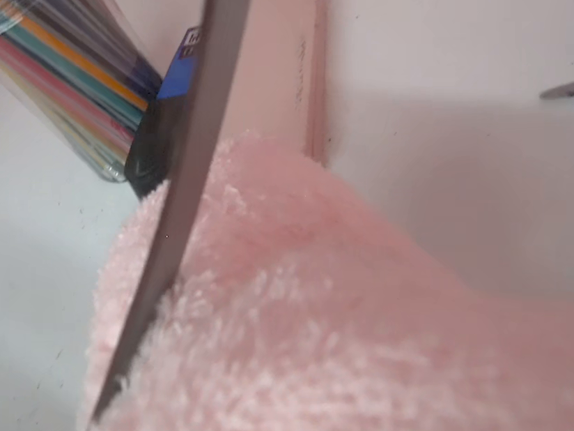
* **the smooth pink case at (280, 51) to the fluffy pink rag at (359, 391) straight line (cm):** 27
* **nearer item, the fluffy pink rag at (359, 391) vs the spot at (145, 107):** fluffy pink rag at (359, 391)
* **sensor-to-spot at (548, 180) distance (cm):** 25
